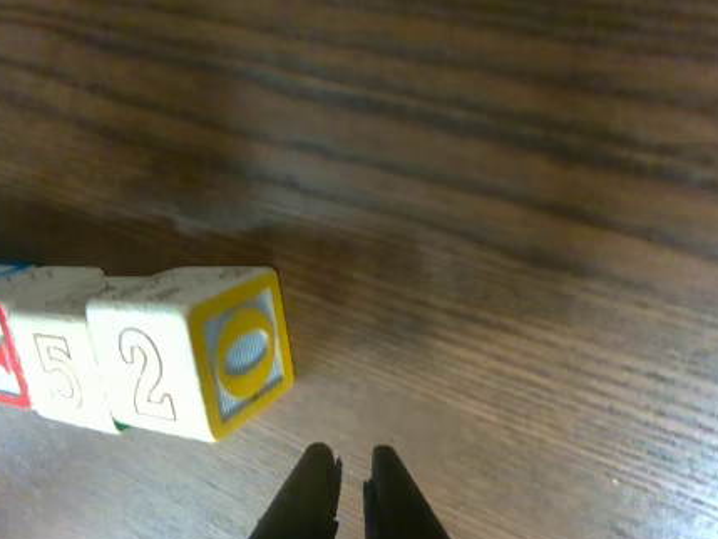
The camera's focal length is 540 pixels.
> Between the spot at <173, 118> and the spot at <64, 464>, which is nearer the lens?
The spot at <173, 118>.
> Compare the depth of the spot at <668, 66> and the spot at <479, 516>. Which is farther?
The more distant is the spot at <479, 516>.
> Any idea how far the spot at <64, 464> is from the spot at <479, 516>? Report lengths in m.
They're about 0.157 m apart.
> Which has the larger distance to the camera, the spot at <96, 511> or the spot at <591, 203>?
The spot at <96, 511> sits farther back.
